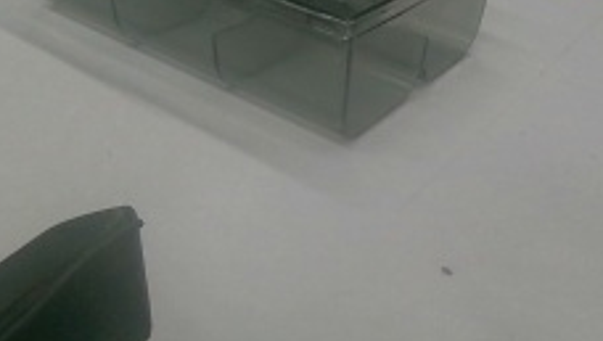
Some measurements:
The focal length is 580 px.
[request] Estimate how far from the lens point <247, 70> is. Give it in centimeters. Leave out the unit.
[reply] 23.2
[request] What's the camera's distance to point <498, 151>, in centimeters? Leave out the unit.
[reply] 21.8
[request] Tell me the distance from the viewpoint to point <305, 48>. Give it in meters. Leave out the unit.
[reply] 0.204
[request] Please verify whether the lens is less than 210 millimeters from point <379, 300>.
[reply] yep
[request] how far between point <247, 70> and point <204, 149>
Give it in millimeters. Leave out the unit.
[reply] 39
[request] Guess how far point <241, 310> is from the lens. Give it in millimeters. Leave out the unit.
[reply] 154
